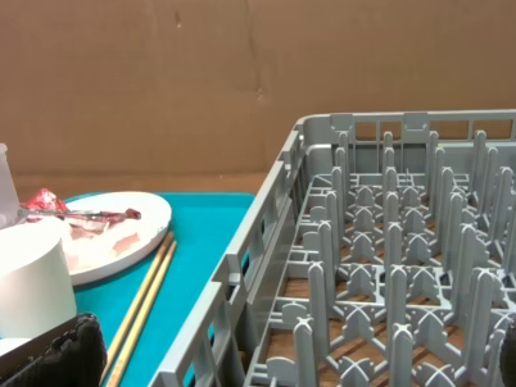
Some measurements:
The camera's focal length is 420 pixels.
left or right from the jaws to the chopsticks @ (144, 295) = left
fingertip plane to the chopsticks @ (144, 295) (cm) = 24.0
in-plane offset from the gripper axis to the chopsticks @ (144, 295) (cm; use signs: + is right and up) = [-14.9, -18.6]
